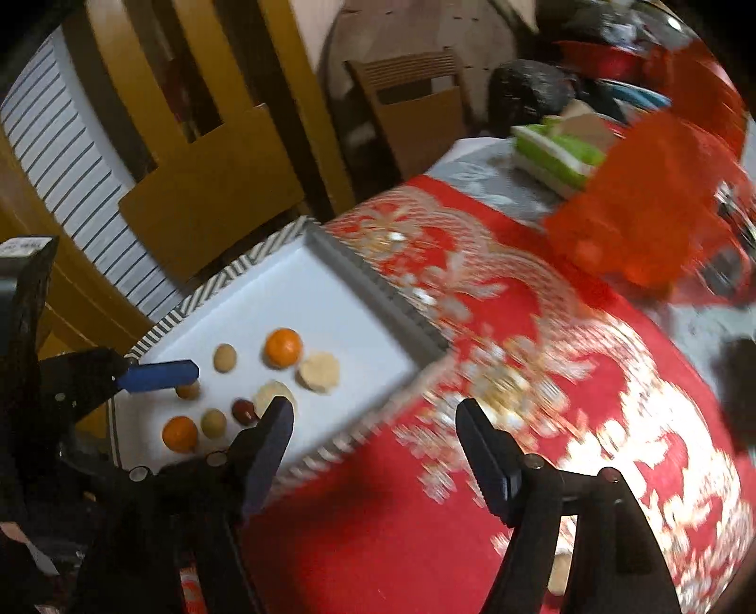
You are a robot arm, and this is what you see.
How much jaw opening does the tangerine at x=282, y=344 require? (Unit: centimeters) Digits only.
3.2
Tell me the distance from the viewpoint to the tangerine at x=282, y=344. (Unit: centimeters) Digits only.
22.3
